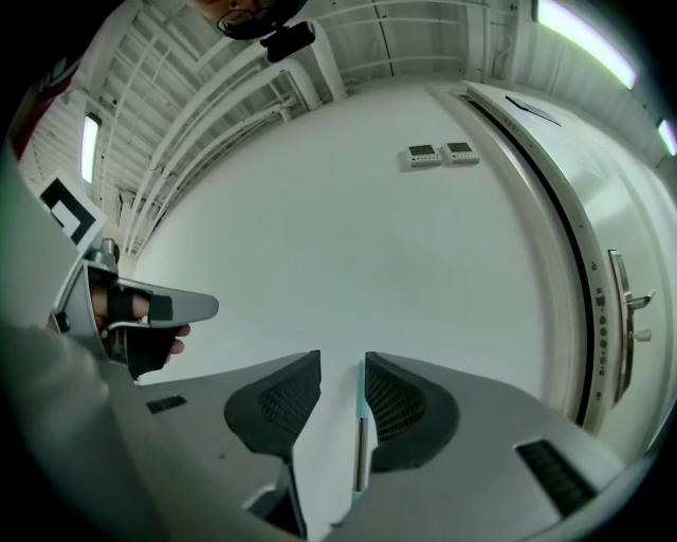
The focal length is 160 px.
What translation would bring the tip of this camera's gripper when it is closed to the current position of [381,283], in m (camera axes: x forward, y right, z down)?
(0.197, 0.085, -0.030)

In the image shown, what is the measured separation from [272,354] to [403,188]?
1.660 ft

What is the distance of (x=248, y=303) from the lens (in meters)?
0.406

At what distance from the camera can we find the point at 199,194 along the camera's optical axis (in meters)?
0.983

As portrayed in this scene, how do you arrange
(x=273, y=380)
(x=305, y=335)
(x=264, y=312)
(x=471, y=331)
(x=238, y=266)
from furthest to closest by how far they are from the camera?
(x=238, y=266), (x=264, y=312), (x=305, y=335), (x=471, y=331), (x=273, y=380)

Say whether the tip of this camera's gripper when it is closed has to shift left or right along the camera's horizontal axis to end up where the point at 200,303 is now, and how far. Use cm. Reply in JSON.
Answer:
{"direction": "left", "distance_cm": 12.3}

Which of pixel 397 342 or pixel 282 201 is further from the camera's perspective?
pixel 282 201

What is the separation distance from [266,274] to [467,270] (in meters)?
0.468

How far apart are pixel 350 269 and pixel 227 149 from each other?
5.594ft

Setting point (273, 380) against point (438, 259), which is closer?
point (273, 380)

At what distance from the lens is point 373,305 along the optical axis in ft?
0.967

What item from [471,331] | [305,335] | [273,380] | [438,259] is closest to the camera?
[273,380]

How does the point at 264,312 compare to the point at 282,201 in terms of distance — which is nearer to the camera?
the point at 264,312

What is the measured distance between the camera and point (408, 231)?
0.316 meters

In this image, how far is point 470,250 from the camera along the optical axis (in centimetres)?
26.2

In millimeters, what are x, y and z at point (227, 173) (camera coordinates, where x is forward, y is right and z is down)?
(847, -765, -665)

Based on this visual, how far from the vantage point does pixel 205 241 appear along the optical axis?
62.8 cm

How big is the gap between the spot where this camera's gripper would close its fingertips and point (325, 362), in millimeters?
221

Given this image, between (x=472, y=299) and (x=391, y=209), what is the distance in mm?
252

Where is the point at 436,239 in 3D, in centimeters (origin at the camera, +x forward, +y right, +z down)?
(29.2, 19.3, -6.4)

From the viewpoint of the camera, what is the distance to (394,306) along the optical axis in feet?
0.924

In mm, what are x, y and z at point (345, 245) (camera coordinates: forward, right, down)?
(356, 10, -59)

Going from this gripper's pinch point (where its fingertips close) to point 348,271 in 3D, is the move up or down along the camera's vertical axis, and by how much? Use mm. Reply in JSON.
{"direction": "up", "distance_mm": 52}

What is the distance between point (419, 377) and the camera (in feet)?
0.202

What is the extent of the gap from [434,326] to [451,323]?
0.031m

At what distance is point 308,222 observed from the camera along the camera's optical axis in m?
0.416

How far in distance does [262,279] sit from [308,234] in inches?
6.93
